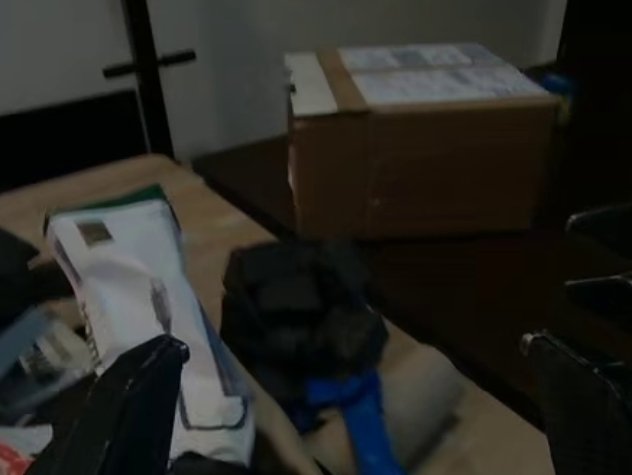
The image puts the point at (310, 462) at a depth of 0.233 m.
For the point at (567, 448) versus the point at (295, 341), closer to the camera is the point at (567, 448).
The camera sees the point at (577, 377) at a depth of 0.089 m.
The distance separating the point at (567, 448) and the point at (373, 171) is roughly 0.394 m.
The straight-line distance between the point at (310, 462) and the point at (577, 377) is 0.167 m.
